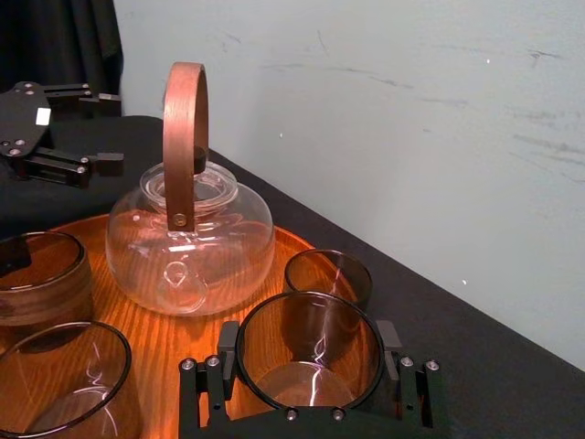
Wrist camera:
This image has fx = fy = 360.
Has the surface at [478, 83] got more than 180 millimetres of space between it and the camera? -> Yes.
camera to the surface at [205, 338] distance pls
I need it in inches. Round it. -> 11 inches.
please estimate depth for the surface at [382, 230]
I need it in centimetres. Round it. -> 41 centimetres.
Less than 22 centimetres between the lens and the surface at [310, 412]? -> Yes.
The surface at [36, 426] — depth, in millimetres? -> 205 millimetres.
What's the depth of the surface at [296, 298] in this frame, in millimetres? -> 200 millimetres.
